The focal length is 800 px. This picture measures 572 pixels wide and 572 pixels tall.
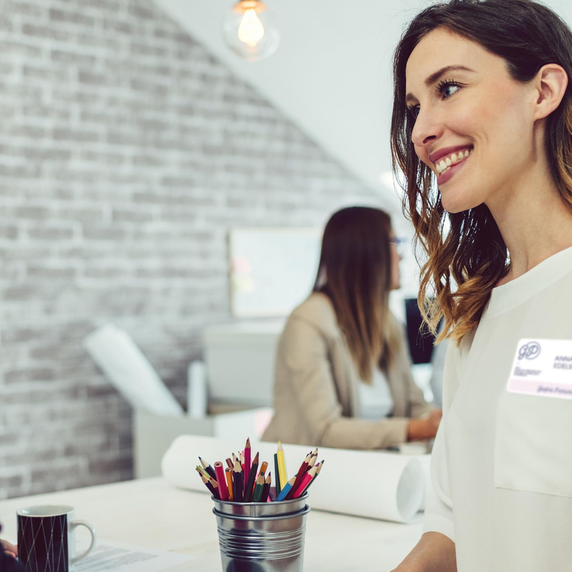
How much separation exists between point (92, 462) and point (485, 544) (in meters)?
3.45

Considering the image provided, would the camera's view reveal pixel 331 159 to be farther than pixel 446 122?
Yes

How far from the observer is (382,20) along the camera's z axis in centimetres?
396

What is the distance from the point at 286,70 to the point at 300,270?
120 centimetres

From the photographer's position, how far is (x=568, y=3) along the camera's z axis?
3.19 meters

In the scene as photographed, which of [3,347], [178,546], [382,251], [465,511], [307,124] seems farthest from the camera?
[307,124]

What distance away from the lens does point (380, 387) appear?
267 centimetres

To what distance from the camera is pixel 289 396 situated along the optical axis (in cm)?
257

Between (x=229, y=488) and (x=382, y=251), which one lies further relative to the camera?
(x=382, y=251)

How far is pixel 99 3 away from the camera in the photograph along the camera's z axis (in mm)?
4336

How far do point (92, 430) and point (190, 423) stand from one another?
0.58m

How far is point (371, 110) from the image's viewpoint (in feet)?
15.3

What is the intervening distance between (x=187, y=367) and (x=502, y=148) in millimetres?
3642

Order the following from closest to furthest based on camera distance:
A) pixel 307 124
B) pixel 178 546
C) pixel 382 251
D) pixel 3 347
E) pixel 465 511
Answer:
pixel 465 511, pixel 178 546, pixel 382 251, pixel 3 347, pixel 307 124

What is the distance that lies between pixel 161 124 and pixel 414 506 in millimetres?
3422

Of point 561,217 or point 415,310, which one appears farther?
point 415,310

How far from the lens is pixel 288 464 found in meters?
1.53

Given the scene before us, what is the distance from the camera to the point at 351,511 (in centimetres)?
152

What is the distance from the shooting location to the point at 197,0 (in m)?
4.43

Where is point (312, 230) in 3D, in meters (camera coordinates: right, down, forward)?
(0.17, -0.35, 5.11)

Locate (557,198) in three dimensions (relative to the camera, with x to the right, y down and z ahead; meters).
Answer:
(0.37, -0.12, 1.09)

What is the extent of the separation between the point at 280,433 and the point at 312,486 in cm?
102

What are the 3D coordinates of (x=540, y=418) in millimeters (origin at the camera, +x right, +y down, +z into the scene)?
(300, 156, 936)
